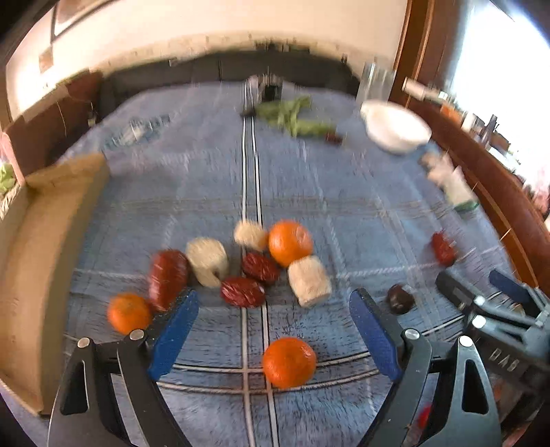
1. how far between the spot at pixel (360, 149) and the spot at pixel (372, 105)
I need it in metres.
0.149
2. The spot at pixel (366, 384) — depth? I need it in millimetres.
111
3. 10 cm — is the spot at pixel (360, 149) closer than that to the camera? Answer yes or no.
No
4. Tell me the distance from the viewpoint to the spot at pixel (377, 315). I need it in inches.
3.1
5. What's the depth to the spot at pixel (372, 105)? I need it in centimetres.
35.2
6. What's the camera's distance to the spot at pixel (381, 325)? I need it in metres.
0.074
